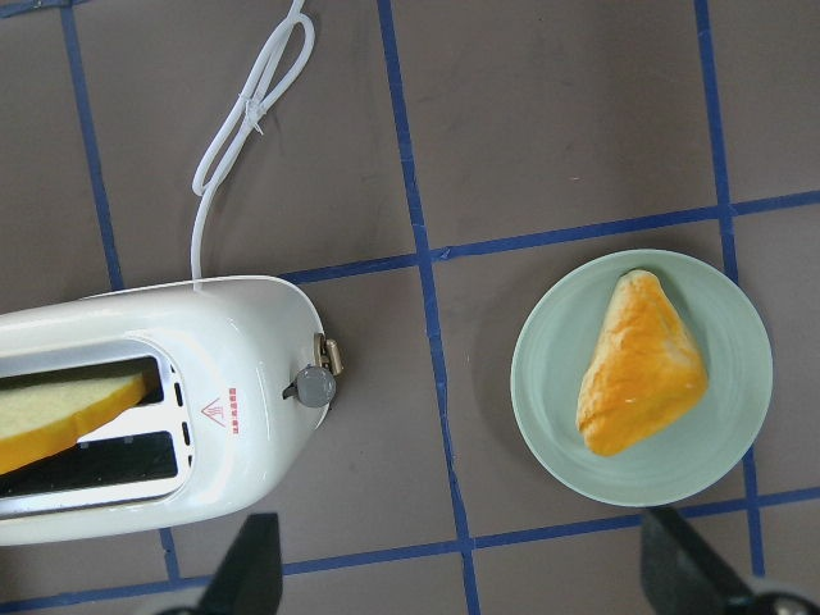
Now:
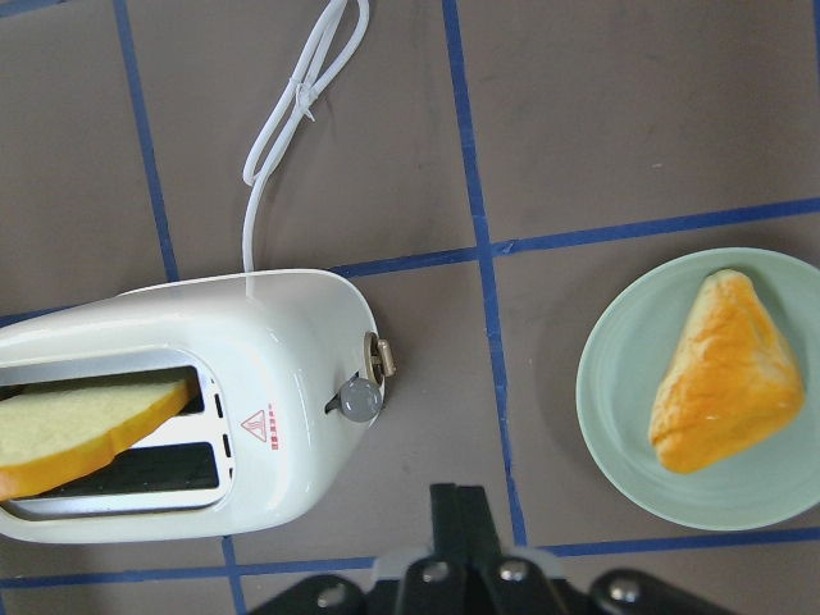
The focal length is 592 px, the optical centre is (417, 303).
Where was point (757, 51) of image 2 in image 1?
[655, 81]
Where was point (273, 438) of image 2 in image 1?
[234, 422]
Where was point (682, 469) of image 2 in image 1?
[607, 451]
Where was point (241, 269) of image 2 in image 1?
[189, 277]
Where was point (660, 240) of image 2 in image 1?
[580, 245]
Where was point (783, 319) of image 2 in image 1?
[687, 313]
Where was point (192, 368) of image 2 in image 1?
[152, 358]
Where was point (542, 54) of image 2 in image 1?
[472, 79]
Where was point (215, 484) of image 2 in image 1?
[174, 473]
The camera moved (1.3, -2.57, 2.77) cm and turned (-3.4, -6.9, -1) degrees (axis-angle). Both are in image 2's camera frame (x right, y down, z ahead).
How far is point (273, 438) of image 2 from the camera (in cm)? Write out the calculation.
Same point in image 1: (234, 422)
Lens distortion: small
Without the rotation = (234, 422) rotated by (3.4, 6.9, 1) degrees = (309, 380)
Disparity in y = 380 − 438 = -58 px
Pixels from centre = 380 − 303 = 77 px
Depth = (focal length × move down − pixels from centre × move ahead) ÷ disparity = (592 × (-2.57) − 77 × 2.77) ÷ (-58) = (-1521.44 − 213.29) ÷ (-58) = -1734.73 ÷ (-58) = 29.9 cm
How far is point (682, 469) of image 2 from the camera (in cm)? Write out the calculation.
Same point in image 1: (607, 451)
Lens distortion: small
Without the rotation = (607, 451) rotated by (3.4, 6.9, 1) degrees = (684, 424)
Disparity in y = 424 − 469 = -45 px
Pixels from centre = 424 − 303 = 121 px
Depth = (focal length × move down − pixels from centre × move ahead) ÷ disparity = (592 × (-2.57) − 121 × 2.77) ÷ (-45) = (-1521.44 − 335.17) ÷ (-45) = -1856.61 ÷ (-45) = 41.3 cm
